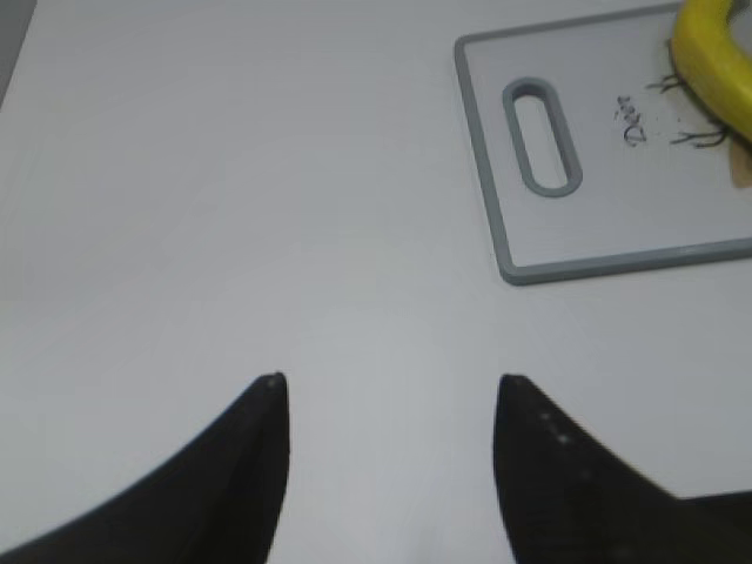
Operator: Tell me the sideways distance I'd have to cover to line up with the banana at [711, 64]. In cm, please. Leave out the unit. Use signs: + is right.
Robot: 21.3
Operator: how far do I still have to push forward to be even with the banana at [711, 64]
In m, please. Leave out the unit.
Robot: 0.302
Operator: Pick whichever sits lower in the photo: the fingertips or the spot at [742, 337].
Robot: the fingertips
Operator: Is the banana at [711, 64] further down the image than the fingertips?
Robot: no
